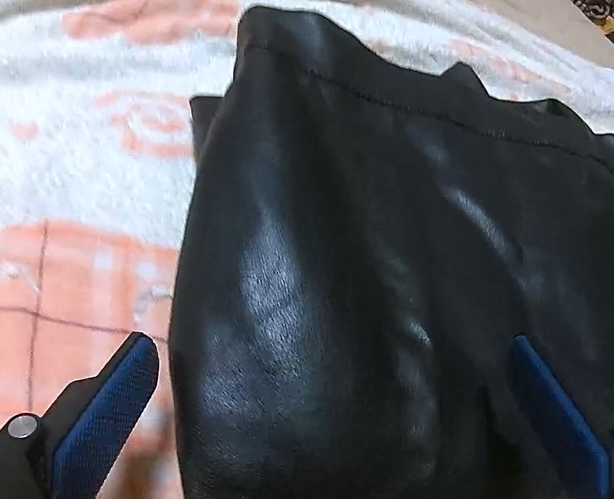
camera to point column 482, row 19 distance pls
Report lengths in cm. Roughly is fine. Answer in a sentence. In this image, the depth of point column 482, row 19 is roughly 45 cm.
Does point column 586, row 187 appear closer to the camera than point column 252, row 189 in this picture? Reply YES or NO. NO
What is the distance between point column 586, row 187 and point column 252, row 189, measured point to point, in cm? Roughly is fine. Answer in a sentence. Measured point to point, point column 586, row 187 and point column 252, row 189 are 20 cm apart.
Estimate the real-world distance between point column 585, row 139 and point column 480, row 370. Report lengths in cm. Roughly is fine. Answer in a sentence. The distance from point column 585, row 139 to point column 480, row 370 is 20 cm.
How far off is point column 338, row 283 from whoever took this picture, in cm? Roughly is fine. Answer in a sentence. Looking through the camera, point column 338, row 283 is about 13 cm away.
